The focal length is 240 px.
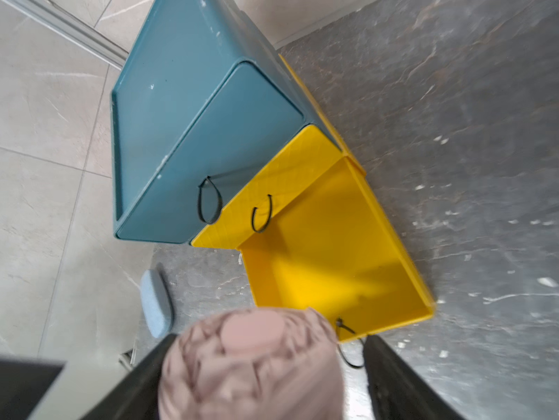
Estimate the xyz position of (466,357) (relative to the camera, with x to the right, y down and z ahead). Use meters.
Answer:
(0.173, 0.127, 0.219)

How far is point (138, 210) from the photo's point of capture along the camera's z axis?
0.641ft

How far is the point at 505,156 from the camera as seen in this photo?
8.98 inches

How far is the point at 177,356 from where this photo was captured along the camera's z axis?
0.228 feet

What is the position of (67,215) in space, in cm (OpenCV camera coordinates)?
(-49.8, 1.1, 54.2)

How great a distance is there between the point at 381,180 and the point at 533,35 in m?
0.182

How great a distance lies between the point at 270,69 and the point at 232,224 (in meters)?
0.158

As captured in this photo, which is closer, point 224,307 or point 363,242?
point 363,242

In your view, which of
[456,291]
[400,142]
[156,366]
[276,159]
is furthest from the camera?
[400,142]

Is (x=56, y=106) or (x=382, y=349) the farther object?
(x=56, y=106)

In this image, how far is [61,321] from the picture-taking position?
53.6 cm

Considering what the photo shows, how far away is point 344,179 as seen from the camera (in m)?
0.322

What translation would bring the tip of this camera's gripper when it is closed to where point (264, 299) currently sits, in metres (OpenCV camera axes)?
(-0.021, 0.064, 0.230)

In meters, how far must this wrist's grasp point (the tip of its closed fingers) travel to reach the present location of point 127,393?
0.052

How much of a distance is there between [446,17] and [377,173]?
0.185m

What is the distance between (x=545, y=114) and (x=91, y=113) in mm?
802

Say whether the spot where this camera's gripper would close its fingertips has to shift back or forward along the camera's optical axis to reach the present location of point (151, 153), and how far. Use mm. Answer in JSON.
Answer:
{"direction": "forward", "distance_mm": 95}

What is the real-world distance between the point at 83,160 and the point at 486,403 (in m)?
0.795

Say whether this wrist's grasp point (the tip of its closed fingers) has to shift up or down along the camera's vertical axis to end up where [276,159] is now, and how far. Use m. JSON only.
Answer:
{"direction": "up", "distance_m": 0.093}

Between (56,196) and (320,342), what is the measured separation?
695 millimetres

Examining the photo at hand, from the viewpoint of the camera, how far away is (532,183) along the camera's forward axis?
21.4 cm

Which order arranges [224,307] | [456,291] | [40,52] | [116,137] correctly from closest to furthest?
[456,291], [116,137], [224,307], [40,52]

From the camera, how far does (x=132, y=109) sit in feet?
0.798

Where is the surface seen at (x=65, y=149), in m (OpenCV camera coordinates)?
(-0.498, -0.131, 0.537)

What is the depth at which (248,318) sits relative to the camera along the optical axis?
76mm

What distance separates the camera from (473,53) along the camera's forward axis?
25.9 centimetres

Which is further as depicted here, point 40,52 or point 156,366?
point 40,52
